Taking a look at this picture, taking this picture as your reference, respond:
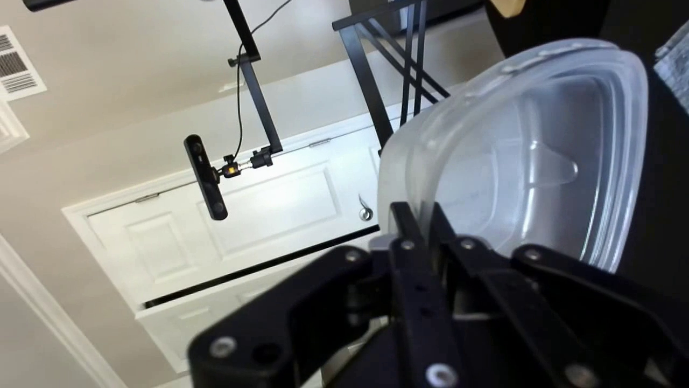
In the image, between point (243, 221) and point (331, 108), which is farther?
point (243, 221)

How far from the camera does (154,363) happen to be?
2208 mm

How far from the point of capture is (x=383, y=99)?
1.474 metres

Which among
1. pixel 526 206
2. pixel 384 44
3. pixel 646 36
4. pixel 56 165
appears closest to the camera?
pixel 526 206

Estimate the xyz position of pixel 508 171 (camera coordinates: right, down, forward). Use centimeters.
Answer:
(8.6, -1.3, 21.0)

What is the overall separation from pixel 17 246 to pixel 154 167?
30.70 inches

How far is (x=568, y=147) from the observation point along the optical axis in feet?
0.662

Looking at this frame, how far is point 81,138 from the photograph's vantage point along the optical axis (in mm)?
1603

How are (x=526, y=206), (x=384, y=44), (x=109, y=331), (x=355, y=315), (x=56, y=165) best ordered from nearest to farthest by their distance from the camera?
(x=355, y=315) → (x=526, y=206) → (x=384, y=44) → (x=56, y=165) → (x=109, y=331)

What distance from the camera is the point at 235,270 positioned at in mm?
1931

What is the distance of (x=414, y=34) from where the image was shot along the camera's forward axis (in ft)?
4.117

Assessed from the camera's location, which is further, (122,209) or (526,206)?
(122,209)

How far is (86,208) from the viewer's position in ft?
5.687

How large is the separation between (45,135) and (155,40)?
61.1 cm

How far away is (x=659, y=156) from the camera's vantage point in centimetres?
39.8

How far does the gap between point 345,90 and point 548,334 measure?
151.8cm

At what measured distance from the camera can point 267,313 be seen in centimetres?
9.6

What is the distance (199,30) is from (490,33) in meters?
1.086

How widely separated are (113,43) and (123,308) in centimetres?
129.4

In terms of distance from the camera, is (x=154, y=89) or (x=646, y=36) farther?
(x=154, y=89)

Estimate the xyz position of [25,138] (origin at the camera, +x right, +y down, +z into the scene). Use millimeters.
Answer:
(-1292, -228, 1590)

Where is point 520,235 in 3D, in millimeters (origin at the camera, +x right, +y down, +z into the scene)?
(96, 22, 218)

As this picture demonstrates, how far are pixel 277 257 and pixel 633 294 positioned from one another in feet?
6.192
